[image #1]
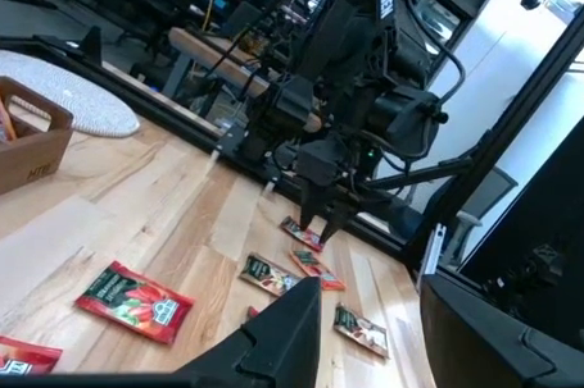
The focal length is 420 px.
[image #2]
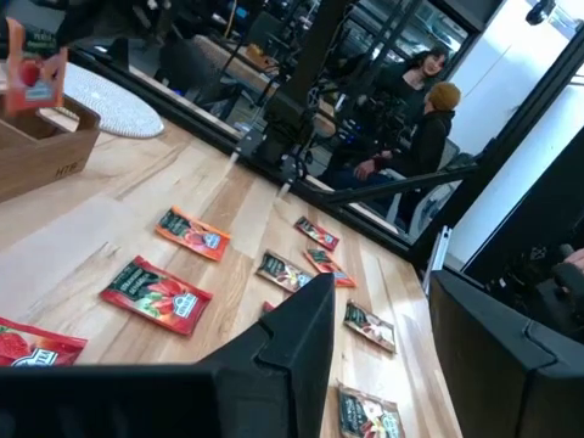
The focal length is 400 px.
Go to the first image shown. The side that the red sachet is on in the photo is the left.
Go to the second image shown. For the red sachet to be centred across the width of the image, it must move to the right.
